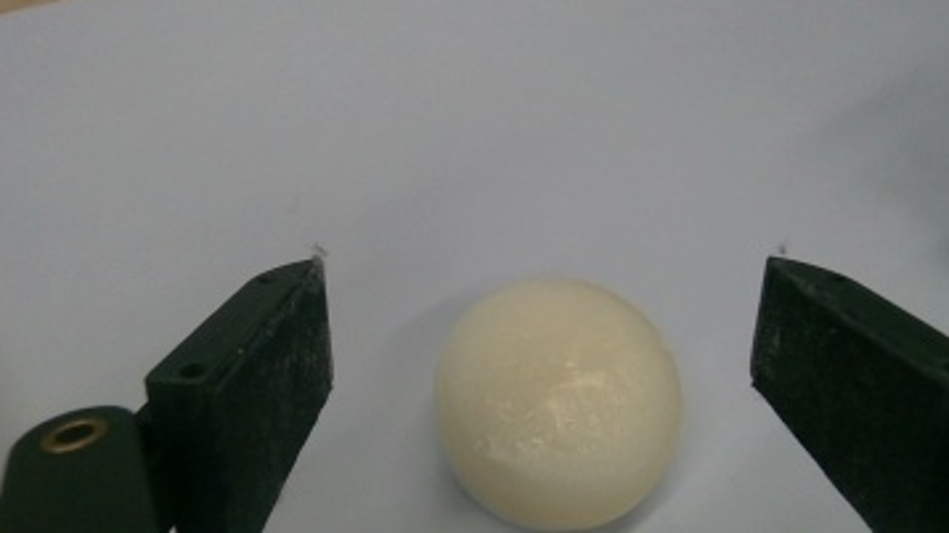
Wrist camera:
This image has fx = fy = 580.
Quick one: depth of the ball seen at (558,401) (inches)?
5.6 in

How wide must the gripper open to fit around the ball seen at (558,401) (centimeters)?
6.3 cm

